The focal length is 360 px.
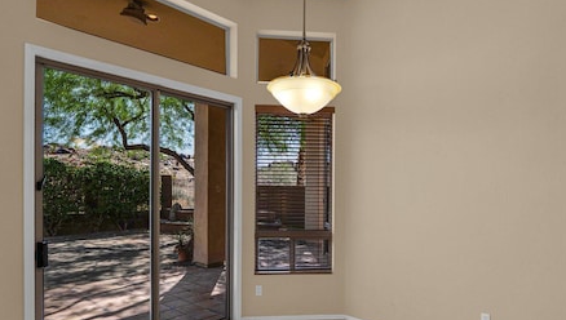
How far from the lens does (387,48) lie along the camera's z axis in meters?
3.90

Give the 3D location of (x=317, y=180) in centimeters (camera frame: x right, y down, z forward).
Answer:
(40, 24, 412)

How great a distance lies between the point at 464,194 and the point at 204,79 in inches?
109

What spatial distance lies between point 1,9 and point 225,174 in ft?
7.48

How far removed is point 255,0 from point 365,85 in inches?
61.2

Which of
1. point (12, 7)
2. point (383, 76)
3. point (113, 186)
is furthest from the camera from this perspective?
point (383, 76)

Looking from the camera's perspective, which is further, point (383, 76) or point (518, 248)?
point (383, 76)

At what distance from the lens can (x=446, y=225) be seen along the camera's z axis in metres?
3.32

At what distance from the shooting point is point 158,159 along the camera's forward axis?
3.45m

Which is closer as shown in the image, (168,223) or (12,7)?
(12,7)

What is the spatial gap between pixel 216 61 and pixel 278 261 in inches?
91.8

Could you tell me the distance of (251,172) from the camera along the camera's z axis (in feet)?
13.4

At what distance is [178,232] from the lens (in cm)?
364

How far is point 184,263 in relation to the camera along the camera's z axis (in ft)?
12.7

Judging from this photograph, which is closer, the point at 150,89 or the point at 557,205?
the point at 557,205

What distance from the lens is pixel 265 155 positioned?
413cm

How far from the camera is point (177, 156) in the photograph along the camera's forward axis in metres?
3.64

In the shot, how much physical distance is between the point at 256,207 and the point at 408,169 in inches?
67.2

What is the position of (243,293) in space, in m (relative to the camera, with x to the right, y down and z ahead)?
(-0.44, 1.51, 3.99)

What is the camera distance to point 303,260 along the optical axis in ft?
13.4

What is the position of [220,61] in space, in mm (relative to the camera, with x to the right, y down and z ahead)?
(-676, -1071, 4120)

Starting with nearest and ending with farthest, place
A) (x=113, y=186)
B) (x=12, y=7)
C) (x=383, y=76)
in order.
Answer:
(x=12, y=7) < (x=113, y=186) < (x=383, y=76)

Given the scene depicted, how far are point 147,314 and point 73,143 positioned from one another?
1.78 m
